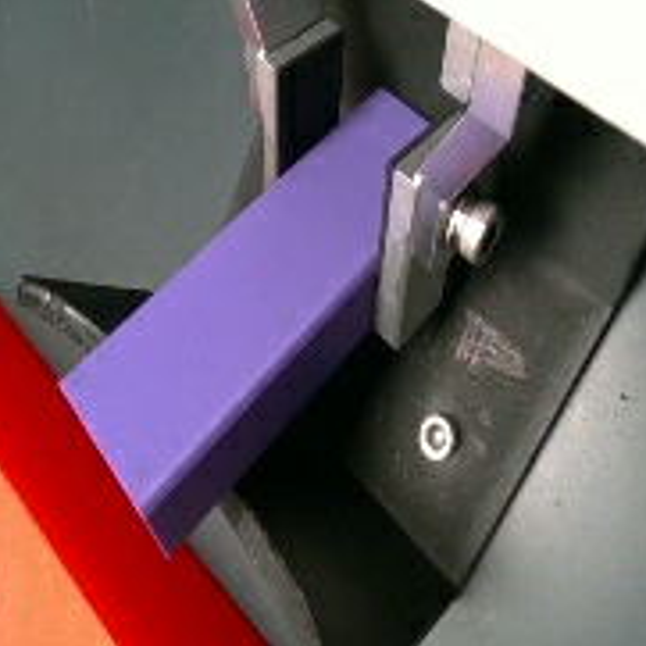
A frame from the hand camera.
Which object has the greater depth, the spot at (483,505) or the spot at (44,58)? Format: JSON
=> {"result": "spot at (44,58)"}
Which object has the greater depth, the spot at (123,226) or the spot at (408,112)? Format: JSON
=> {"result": "spot at (123,226)"}
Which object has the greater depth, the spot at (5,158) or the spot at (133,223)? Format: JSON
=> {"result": "spot at (5,158)"}
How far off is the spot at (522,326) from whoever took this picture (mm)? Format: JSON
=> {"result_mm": 149}
